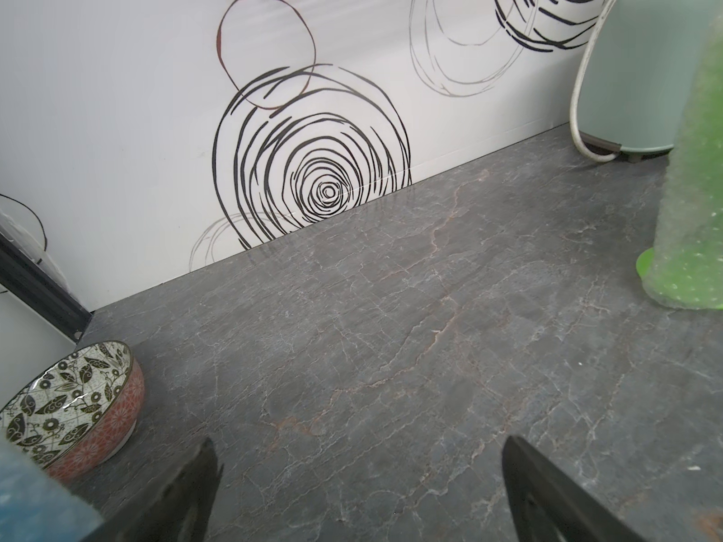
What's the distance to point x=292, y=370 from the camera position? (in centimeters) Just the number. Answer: 27.4
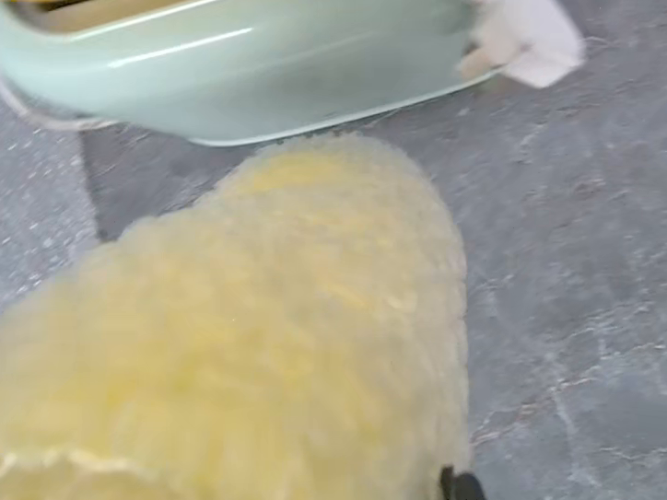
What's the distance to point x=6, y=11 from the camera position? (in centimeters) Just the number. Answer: 22.2
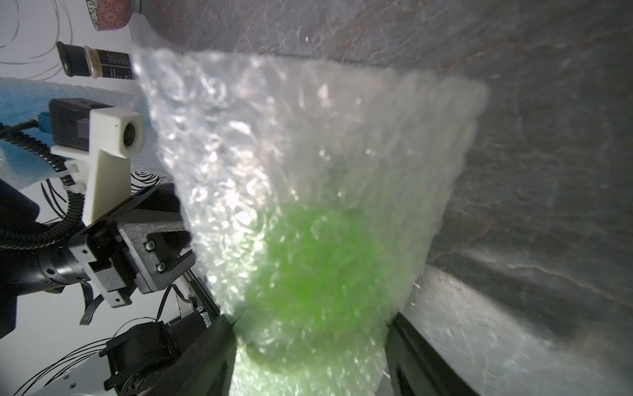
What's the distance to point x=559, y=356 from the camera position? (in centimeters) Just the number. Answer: 8.4
